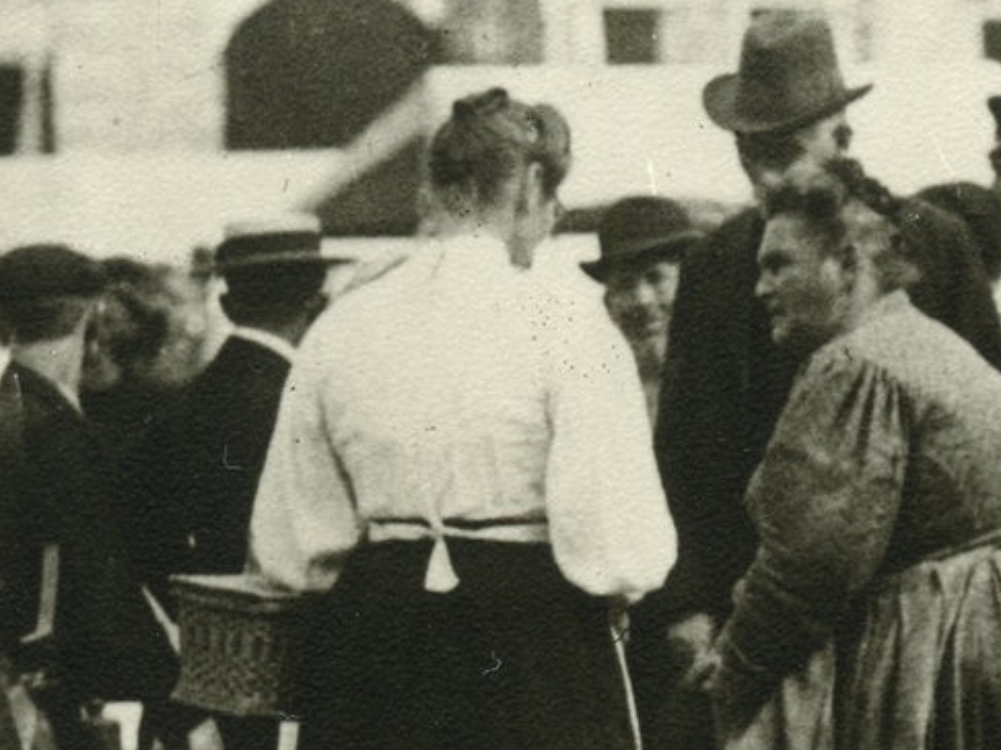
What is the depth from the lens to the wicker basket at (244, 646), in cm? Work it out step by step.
Opposite edges: (236, 574), (236, 719)
True size parallel to the image plane ≈ 28.1 cm
Size in the image = 719 - 574 = 145 px
Focal length ≈ 3260 px
Depth = focal length × true size / size in the image = 3260 × 28.1 / 145 = 631.8 cm
